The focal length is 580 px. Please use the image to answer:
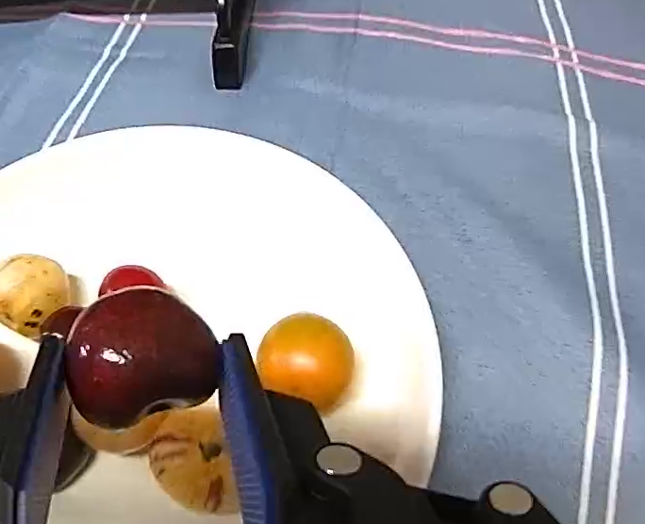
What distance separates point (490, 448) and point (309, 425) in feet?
0.516

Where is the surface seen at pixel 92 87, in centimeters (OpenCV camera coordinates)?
(-14.7, -11.5, 34.5)

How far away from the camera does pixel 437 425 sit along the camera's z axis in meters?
0.198

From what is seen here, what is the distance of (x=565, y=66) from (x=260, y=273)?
233 millimetres

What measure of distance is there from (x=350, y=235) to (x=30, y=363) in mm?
151

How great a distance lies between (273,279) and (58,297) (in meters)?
0.094

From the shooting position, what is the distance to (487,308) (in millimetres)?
253

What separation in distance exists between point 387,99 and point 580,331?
0.547ft

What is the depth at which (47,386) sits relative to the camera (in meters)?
0.088

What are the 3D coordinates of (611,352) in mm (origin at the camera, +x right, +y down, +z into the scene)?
(133, 42, 237)

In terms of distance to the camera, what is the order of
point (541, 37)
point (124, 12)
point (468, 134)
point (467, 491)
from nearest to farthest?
point (467, 491) < point (468, 134) < point (541, 37) < point (124, 12)

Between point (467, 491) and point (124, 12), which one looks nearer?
point (467, 491)

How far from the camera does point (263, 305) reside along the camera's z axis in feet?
0.823

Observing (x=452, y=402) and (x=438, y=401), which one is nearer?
(x=438, y=401)

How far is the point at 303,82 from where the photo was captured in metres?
0.338

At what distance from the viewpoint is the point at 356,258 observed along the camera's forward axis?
244 millimetres

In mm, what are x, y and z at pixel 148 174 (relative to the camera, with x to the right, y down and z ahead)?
(-85, -43, 273)

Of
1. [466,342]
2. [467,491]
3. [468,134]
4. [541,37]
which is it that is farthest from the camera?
[541,37]

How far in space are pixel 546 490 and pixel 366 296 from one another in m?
0.112

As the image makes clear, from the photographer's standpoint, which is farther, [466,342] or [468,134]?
[468,134]

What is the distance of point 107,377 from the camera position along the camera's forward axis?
0.315 feet

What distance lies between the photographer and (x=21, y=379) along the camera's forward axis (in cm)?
22.7

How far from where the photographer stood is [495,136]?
0.304 m
